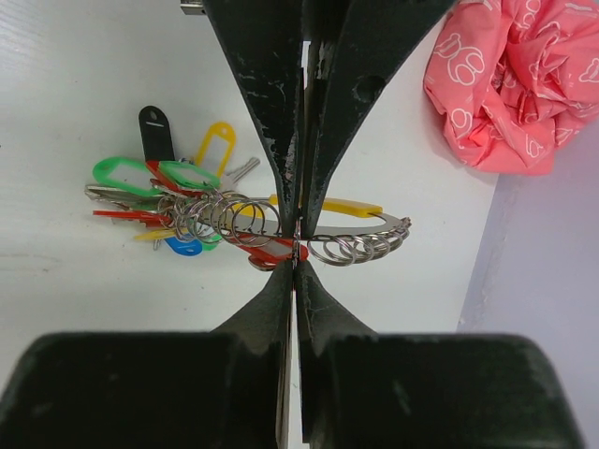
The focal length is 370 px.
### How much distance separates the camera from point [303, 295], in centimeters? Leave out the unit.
10.3

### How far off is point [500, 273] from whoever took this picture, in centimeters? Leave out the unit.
63.4

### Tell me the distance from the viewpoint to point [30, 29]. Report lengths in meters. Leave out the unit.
0.188

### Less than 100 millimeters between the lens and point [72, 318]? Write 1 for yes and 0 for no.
0

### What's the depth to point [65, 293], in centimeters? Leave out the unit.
22.4

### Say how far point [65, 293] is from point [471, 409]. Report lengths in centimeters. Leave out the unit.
25.2

